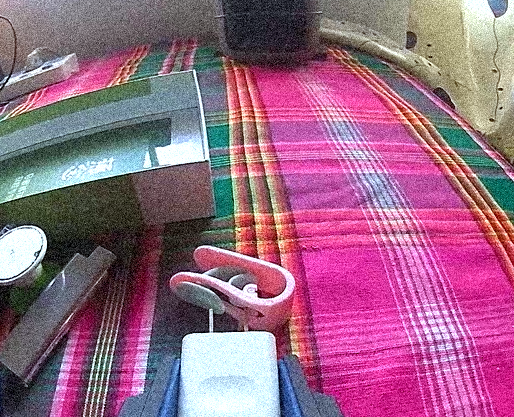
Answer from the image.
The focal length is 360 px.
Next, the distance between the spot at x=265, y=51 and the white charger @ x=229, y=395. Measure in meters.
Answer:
approximately 0.383 m
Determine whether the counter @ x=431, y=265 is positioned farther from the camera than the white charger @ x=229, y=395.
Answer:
yes
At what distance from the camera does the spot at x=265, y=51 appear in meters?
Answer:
approximately 0.393 m
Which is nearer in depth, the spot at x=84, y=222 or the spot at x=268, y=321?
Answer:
the spot at x=268, y=321
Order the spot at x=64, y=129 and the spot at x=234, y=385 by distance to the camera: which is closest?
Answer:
the spot at x=234, y=385
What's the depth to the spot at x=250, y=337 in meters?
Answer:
approximately 0.114 m
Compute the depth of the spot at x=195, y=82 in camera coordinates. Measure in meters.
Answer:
approximately 0.270 m
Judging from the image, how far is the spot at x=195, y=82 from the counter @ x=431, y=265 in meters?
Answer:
approximately 0.214 m
